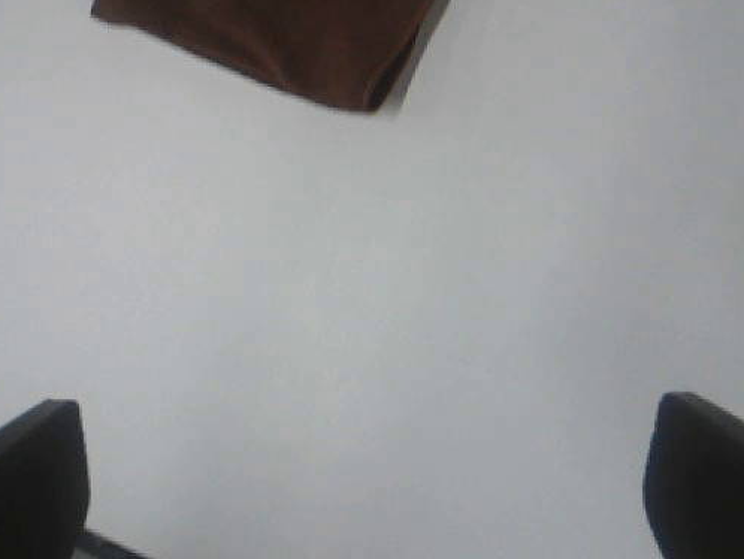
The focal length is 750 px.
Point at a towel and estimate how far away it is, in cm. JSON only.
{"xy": [280, 2], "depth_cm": 37.3}
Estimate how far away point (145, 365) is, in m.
0.403
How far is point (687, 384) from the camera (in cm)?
34.1
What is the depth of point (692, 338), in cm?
33.9
